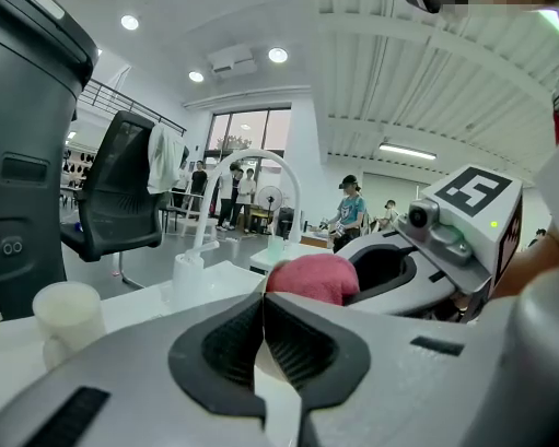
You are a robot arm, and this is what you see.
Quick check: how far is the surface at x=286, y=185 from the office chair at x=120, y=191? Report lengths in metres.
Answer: 4.14 m
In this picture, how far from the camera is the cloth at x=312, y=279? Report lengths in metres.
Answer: 0.12 m
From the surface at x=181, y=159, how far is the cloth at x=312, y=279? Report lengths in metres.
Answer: 0.78 m
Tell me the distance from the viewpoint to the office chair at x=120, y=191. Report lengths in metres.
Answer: 0.52 m
